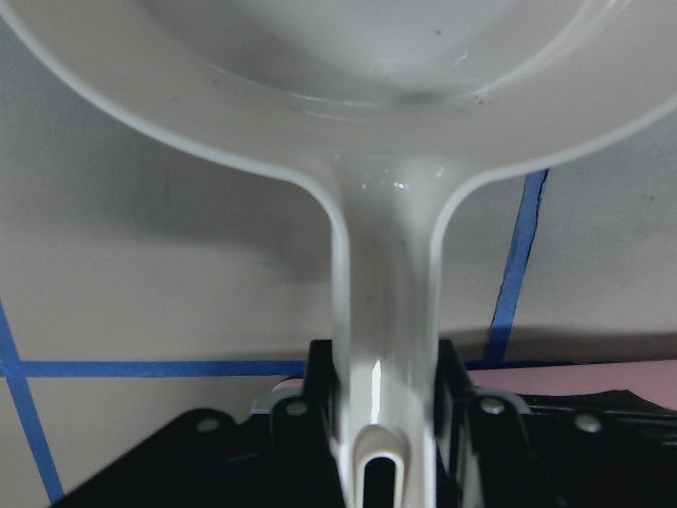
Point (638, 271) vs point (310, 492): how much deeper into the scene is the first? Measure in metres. 0.157
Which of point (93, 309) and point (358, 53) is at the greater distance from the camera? point (93, 309)
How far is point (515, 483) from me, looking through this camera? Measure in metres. 0.074
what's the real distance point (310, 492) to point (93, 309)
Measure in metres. 0.185
